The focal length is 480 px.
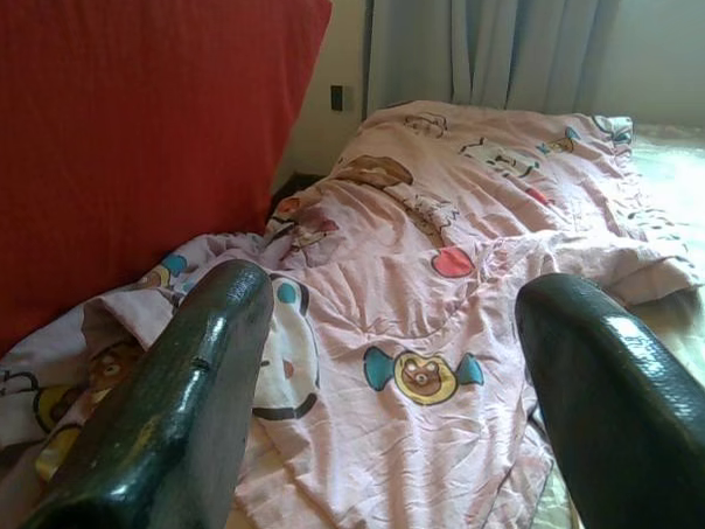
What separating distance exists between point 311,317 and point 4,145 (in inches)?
13.23

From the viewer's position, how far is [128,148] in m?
0.471

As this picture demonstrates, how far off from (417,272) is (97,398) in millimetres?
422

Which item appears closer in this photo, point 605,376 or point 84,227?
point 605,376

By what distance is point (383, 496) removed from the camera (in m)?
0.428

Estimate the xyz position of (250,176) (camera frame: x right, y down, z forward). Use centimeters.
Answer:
(-16.4, -13.9, 75.6)

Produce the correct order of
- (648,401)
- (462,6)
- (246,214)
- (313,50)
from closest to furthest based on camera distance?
(648,401) < (313,50) < (246,214) < (462,6)

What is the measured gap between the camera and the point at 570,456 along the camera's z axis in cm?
8.0

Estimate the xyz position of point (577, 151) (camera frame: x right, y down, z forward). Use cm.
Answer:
(56.3, -28.3, 117.0)

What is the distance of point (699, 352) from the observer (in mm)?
623

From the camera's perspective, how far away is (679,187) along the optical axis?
1.050m

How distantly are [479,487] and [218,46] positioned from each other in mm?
530

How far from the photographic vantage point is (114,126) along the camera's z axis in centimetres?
43.8

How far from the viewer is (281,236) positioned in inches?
34.30

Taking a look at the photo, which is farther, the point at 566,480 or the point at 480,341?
the point at 480,341

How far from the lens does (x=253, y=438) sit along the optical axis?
43.0 centimetres

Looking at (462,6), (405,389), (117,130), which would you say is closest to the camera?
(117,130)

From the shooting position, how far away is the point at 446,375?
547 mm

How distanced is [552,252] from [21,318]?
26.09 inches

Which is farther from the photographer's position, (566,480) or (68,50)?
(68,50)

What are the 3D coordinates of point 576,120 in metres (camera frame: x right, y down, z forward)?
(0.606, -0.388, 1.264)

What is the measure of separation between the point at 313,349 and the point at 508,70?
1283 mm

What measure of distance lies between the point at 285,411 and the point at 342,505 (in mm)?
97
